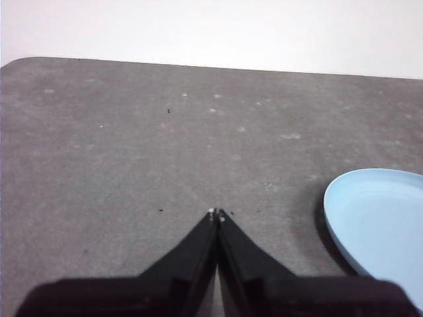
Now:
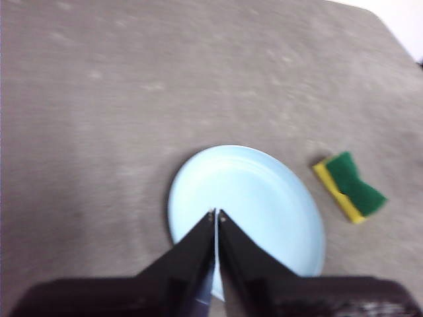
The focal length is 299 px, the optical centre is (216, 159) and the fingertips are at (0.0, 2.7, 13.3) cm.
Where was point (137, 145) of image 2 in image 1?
[281, 172]
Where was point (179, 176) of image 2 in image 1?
[327, 194]
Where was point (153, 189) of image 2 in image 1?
[303, 205]
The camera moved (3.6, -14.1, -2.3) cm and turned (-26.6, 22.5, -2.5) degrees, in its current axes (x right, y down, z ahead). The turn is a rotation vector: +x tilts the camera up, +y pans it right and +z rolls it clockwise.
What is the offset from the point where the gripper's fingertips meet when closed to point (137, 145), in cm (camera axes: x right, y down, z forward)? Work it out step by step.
In image 1: (281, 172)
Lens distortion: small
Corrected for the turn = (281, 172) rotated by (26.6, -22.5, 2.5) degrees = (163, 24)
Parallax in y = 24 − 145 = -121 px
Pixels from centre = 24 − 159 = -135 px
Depth = (focal length × move down − pixels from centre × move ahead) ÷ parallax = (299 × (-14.1) − (-135) × (-2.3)) ÷ (-121) = (-4215.9 − 310.5) ÷ (-121) = -4526.4 ÷ (-121) = 37.4 cm
Right of the camera = (x − centre x) × depth ÷ focal length = (137 − 216) × 37.4 ÷ 299 = -9.9 cm
Down from the camera = (y − centre y) × depth ÷ focal length = (145 − 159) × 37.4 ÷ 299 = -1.8 cm
Offset = (right, down, depth) − fingertips = (-9.9, -1.8, 37.4) − (0.0, 2.7, 13.3) = (-9.9, -4.5, 24.1) cm
Between the fingers? no
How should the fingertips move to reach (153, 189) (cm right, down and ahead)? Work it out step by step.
In image 1: (303, 205)
Lens distortion: small
Corrected for the turn = (303, 205) rotated by (26.6, -22.5, 2.5) degrees = (183, 63)
Parallax in y = 63 − 189 = -126 px
Pixels from centre = 63 − 159 = -96 px
Depth = (focal length × move down − pixels from centre × move ahead) ÷ parallax = (299 × (-14.1) − (-96) × (-2.3)) ÷ (-126) = (-4215.9 − 220.8) ÷ (-126) = -4436.7 ÷ (-126) = 35.2 cm
Right of the camera = (x − centre x) × depth ÷ focal length = (153 − 216) × 35.2 ÷ 299 = -7.4 cm
Down from the camera = (y − centre y) × depth ÷ focal length = (189 − 159) × 35.2 ÷ 299 = 3.5 cm
Offset = (right, down, depth) − fingertips = (-7.4, 3.5, 35.2) − (0.0, 2.7, 13.3) = (-7.4, 0.8, 21.9) cm
Between the fingers? no
